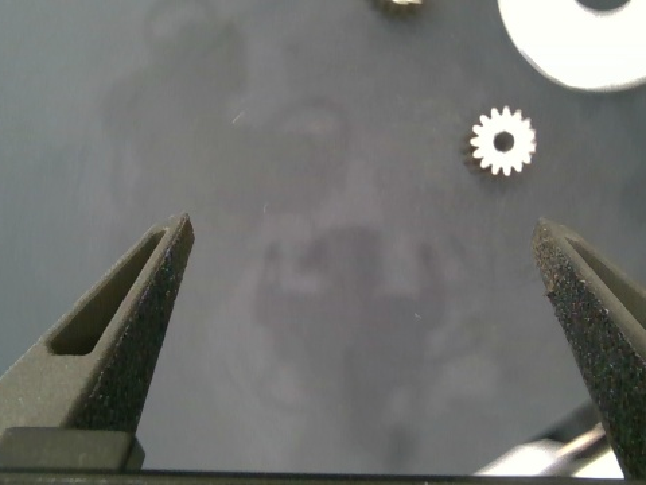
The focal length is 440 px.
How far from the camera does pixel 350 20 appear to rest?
302 mm

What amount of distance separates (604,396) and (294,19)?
294mm

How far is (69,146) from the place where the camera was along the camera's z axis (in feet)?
1.004

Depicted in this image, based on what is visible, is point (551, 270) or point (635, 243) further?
point (635, 243)

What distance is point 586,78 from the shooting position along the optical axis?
11.67 inches

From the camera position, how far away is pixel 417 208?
12.16 inches

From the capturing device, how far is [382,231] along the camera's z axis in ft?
1.017

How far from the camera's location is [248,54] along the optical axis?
0.996ft

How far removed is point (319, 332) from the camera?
31.5 centimetres

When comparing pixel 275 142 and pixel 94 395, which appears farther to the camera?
pixel 275 142

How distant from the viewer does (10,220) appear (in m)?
0.309

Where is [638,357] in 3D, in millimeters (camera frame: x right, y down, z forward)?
(57, 21, 78)

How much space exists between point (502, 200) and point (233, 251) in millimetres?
194

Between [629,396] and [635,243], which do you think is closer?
[629,396]

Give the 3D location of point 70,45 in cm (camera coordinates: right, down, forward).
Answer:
(-17.6, -13.8, 30.3)

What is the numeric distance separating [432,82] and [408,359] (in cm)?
19.7

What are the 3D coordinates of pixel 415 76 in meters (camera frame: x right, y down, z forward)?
(0.064, -0.116, 0.303)

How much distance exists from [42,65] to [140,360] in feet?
0.997

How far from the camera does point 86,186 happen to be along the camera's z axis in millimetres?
308

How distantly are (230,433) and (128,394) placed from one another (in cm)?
26.0

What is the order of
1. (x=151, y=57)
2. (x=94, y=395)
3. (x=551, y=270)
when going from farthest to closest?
(x=151, y=57), (x=551, y=270), (x=94, y=395)

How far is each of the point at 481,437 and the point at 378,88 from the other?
262 mm

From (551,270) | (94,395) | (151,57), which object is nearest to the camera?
(94,395)
